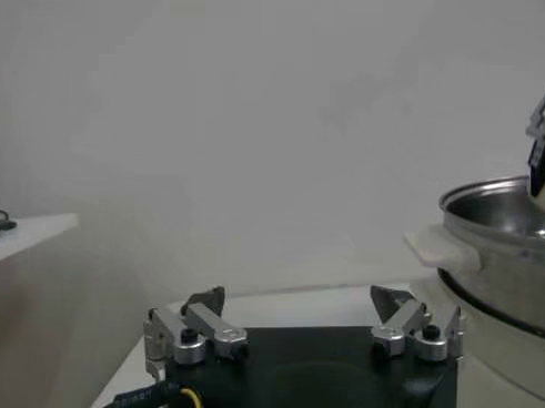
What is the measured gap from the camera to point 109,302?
0.73m

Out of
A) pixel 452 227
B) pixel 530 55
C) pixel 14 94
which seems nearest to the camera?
pixel 452 227

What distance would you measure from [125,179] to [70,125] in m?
0.13

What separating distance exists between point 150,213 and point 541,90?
719mm

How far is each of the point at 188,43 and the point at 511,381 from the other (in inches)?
24.40

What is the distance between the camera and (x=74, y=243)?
70.0cm

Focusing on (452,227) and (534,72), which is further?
(534,72)

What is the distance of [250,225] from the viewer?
0.68 meters

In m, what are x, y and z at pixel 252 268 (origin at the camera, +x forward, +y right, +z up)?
(0.701, -0.038, -0.125)

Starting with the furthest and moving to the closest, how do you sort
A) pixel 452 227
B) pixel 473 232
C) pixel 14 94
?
pixel 14 94 → pixel 452 227 → pixel 473 232

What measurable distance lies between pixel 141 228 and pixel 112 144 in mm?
161

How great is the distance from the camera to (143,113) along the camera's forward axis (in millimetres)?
640

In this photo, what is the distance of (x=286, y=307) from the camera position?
645mm

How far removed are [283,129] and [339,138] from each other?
9.8cm

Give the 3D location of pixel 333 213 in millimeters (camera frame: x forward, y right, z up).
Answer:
(670, 113, -17)

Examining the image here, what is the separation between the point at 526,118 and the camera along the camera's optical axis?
617 mm

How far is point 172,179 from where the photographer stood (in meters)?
0.67

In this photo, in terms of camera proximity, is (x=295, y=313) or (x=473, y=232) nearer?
(x=473, y=232)

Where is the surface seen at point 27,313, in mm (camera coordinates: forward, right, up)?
(738, -496, -221)

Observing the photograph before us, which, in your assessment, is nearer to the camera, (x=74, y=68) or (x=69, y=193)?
(x=74, y=68)

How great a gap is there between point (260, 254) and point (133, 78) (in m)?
0.38

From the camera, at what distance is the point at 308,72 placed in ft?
2.02

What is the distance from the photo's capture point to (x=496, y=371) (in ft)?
0.96
